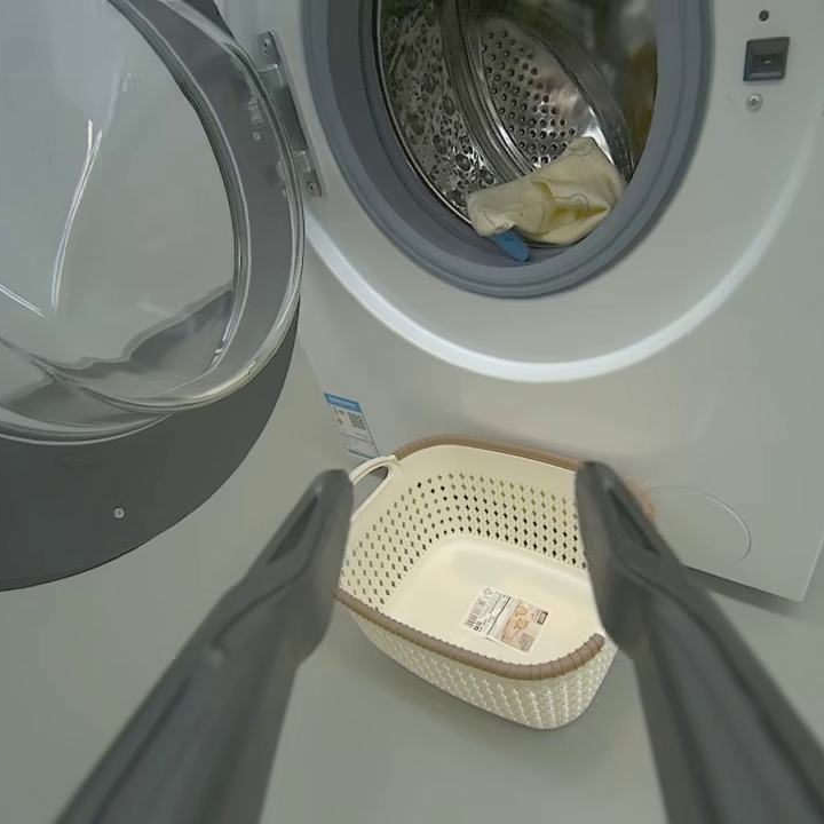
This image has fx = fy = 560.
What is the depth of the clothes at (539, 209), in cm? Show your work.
True span ≈ 12.0 cm
Edge pixels: (487, 236), (617, 170)
Span in the image = √((617 − 487)² + (236 − 170)²) = 146 px
Depth = focal length × true span ÷ span in the image = 560 × 12.0 ÷ 146 = 46.0 cm
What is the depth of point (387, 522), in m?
0.579
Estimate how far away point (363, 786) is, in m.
0.454
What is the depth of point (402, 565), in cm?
60.5
